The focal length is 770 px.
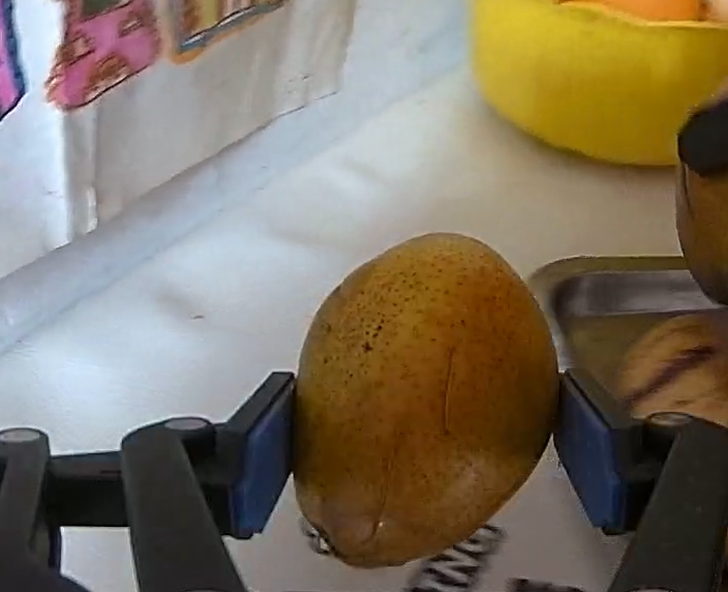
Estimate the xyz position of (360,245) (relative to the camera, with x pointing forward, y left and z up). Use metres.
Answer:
(0.325, 0.002, 0.021)

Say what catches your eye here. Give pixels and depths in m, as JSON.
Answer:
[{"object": "metal tray", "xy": [584, 293], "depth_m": 0.299}, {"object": "yellow bowl", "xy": [584, 96], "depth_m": 0.366}, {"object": "orange-yellow mango", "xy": [425, 396], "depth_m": 0.129}, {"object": "striped yellow fruit", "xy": [679, 374], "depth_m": 0.214}]

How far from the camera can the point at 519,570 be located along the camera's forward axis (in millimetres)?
203

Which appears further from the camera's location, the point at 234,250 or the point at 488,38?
the point at 488,38

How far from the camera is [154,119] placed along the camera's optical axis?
0.868ft

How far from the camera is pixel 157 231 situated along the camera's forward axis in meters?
0.300

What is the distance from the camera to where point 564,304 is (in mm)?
293

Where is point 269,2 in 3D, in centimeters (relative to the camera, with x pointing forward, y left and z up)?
(29.9, 4.1, 12.0)

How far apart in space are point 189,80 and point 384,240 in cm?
10.8

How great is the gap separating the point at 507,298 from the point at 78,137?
15.9 cm

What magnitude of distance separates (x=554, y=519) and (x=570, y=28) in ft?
0.762

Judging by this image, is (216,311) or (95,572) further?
(216,311)

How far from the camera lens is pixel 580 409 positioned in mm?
126

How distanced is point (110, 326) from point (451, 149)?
0.706 ft

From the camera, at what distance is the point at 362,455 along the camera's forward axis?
0.425 feet

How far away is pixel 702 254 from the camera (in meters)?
0.199

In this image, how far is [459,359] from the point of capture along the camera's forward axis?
5.17 inches

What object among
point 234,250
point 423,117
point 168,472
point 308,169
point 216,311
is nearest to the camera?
point 168,472
